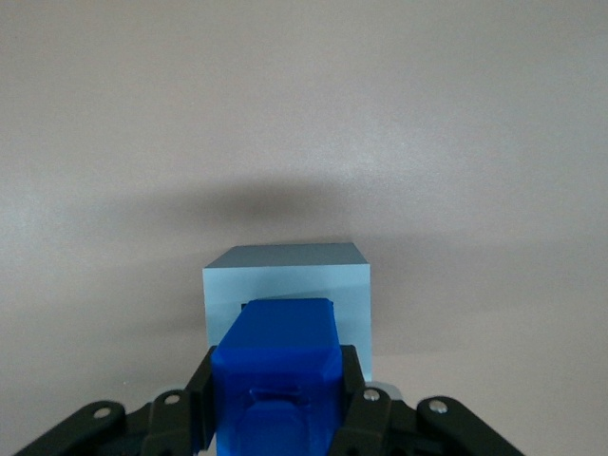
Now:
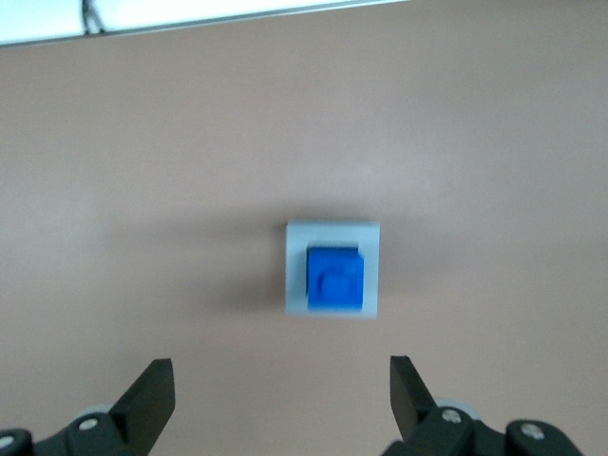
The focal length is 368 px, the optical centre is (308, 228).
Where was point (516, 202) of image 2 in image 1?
[577, 224]
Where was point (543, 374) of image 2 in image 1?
out of view
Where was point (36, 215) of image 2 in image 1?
out of view
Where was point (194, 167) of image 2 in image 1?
[68, 188]
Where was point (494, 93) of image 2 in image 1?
[541, 52]
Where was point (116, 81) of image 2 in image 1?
out of view
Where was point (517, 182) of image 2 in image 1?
[579, 193]
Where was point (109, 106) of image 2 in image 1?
out of view
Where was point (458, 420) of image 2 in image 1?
on the gripper
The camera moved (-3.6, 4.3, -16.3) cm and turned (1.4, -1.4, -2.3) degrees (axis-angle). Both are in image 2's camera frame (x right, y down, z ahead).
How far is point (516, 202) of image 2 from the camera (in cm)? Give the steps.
Match in image 1: (577, 224)
Lens distortion: small
With the camera's turn undone = (577, 224) rotated by (-1.4, 1.4, 2.3) degrees = (591, 244)
Parallax in x = 591 - 516 = 75 px
Pixels from centre = 591 - 308 = 283 px
Depth = (focal length * move right - pixels from centre * move ahead) / parallax = (368 * (-3.6) - 283 * (-16.3)) / 75 = (-1324.8 - (-4612.9)) / 75 = 3288.1 / 75 = 43.8 cm
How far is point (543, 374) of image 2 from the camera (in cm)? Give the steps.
Match in image 1: out of view, so can't triangulate
Estimated depth: about 44.3 cm
